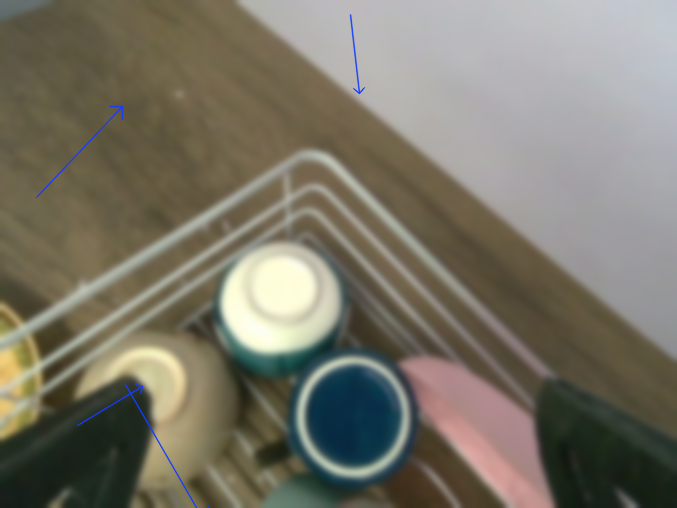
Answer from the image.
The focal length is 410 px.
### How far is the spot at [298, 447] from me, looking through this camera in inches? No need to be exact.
10 inches

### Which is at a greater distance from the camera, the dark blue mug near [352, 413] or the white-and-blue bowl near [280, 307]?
the white-and-blue bowl

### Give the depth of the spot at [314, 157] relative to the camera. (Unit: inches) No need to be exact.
13 inches

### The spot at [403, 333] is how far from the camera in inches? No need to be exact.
15 inches

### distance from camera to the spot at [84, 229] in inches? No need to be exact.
15 inches

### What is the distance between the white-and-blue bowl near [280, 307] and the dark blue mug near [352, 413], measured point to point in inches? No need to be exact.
4 inches

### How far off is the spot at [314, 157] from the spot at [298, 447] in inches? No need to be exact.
8 inches

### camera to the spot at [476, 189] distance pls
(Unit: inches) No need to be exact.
19 inches

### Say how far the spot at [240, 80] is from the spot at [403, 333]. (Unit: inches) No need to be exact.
14 inches

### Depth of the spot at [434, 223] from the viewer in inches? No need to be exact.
18 inches

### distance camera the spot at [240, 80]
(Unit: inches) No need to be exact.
20 inches

